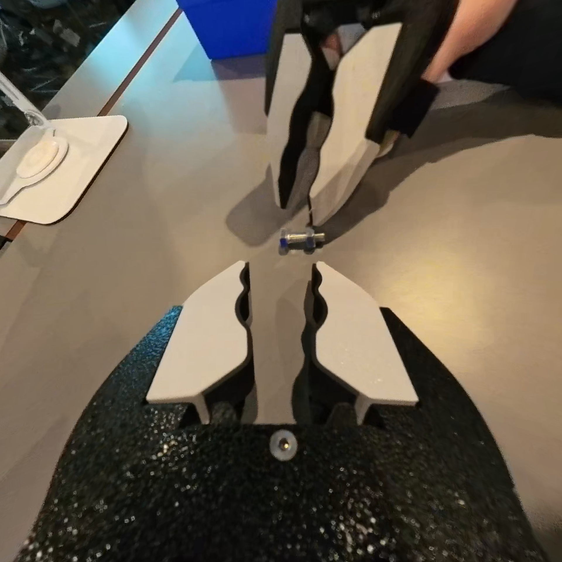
Is the bolt at 300,240 further away from the camera than the blue bin at 230,27?
No.
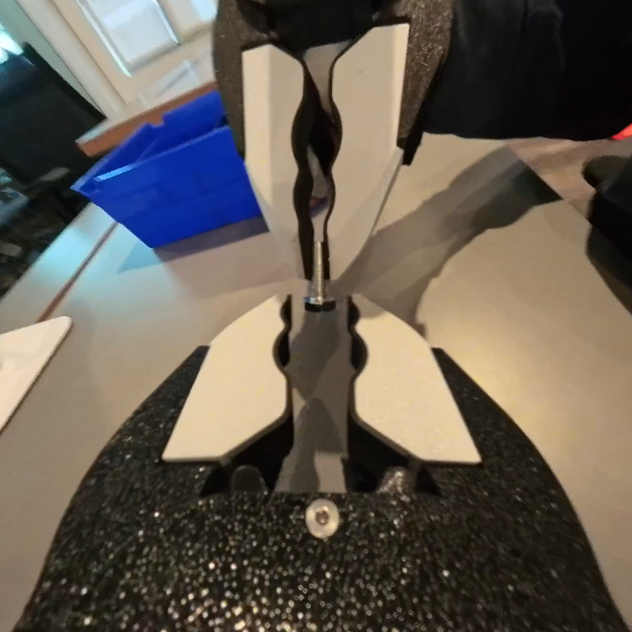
Is pixel 453,159 further away from the camera than the smooth beige table at 496,345?
Yes.
